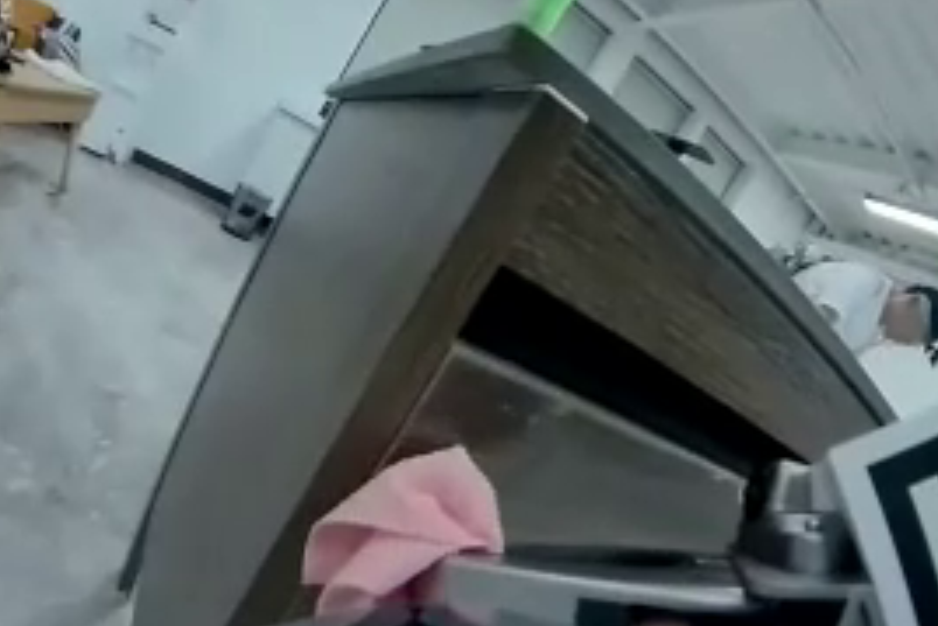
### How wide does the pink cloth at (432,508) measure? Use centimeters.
about 3.5 centimeters

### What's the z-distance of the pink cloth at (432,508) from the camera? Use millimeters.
about 168 millimeters

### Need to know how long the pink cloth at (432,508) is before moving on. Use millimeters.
about 69 millimeters

